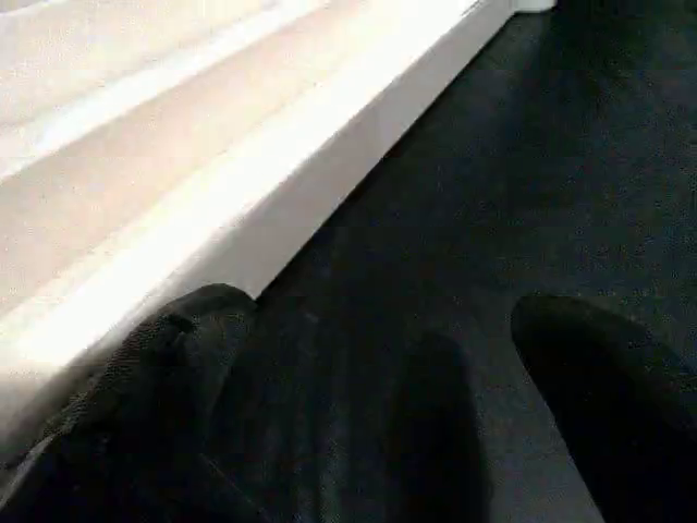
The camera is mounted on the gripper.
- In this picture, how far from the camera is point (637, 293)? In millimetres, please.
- approx. 160 millimetres
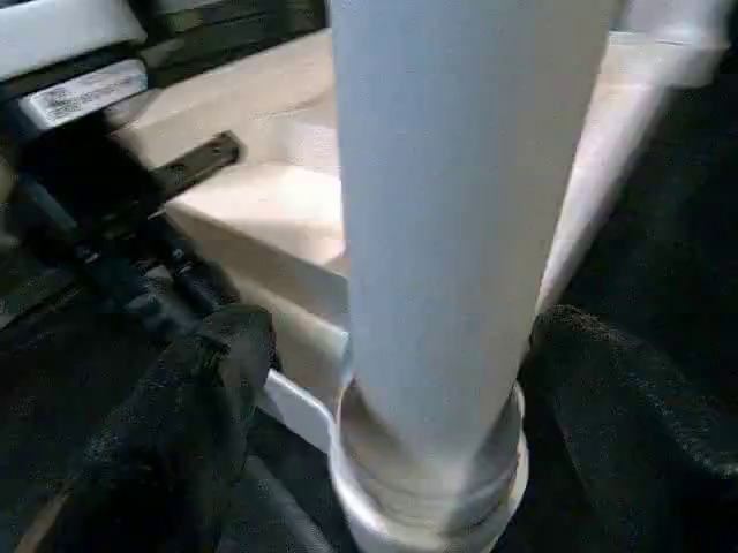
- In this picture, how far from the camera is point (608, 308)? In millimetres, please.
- approx. 227 millimetres
